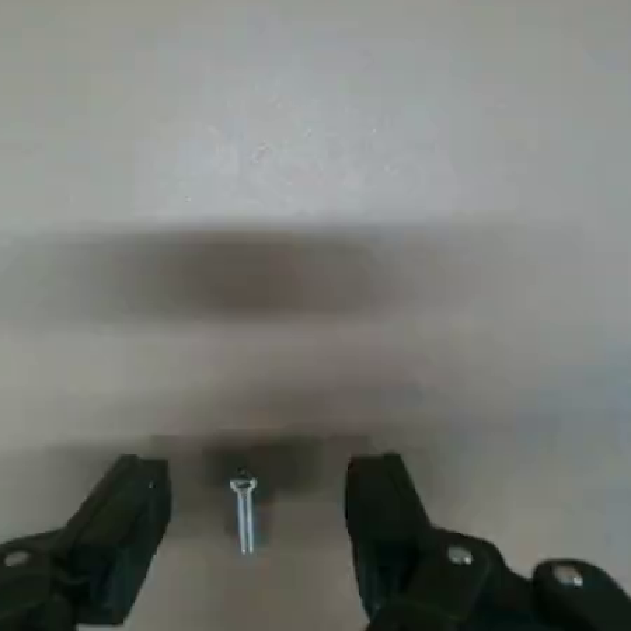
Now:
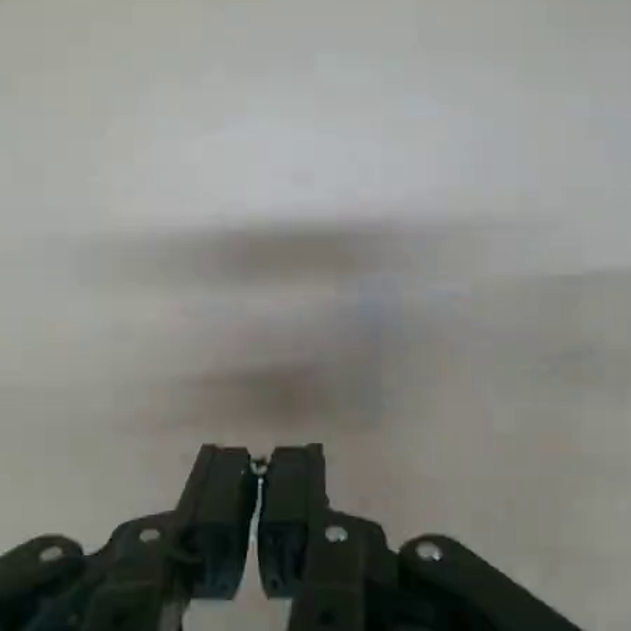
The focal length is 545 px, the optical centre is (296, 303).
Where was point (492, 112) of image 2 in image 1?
out of view
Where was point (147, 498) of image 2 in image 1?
out of view
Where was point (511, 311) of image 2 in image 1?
out of view
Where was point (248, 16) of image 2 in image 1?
out of view
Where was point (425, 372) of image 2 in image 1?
out of view
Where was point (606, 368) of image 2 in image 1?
out of view
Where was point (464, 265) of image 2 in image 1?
out of view
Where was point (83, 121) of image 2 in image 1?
[212, 86]
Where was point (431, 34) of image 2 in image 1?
out of view
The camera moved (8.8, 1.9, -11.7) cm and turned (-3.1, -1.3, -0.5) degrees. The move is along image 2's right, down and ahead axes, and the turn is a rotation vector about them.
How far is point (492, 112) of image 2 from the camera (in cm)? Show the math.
In image 1: out of view, so can't triangulate
Depth by eye ≈ 27.9 cm
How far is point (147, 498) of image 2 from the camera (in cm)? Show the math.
In image 1: out of view, so can't triangulate
Depth by eye ≈ 31.7 cm
